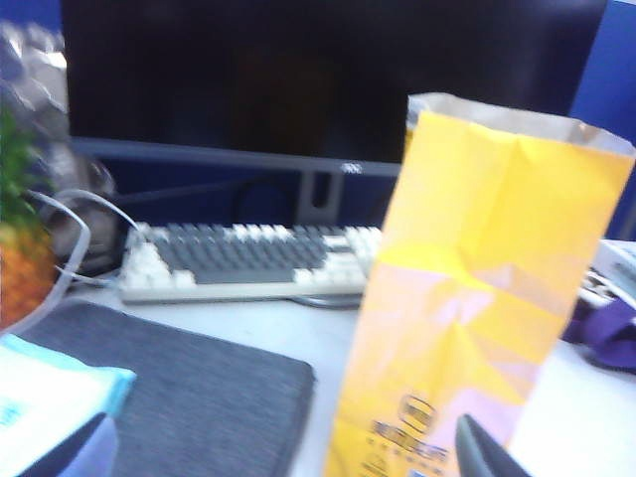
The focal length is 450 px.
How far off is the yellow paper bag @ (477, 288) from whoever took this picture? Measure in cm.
22.6
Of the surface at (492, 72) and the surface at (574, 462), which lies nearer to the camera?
surface at (574, 462)
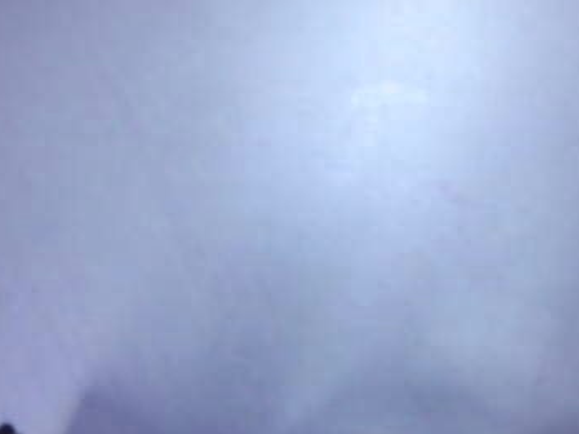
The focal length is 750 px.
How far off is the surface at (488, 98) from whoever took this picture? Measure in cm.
11.4
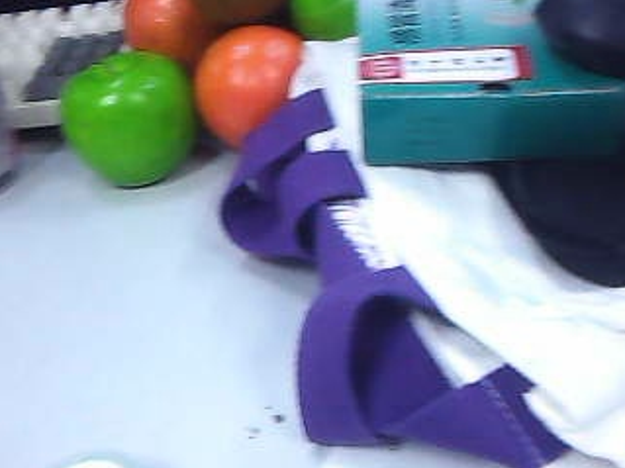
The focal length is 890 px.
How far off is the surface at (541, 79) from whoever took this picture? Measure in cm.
35.9
